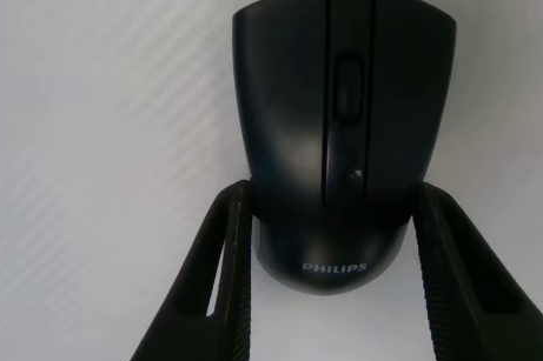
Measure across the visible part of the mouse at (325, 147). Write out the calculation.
Actual size ≈ 5.4 cm
Endpoints: (245, 147), (432, 147)
Size in pixels = 432 - 245 = 187 px
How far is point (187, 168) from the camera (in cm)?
13.8
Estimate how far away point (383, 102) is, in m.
0.10
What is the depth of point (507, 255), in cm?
16.6
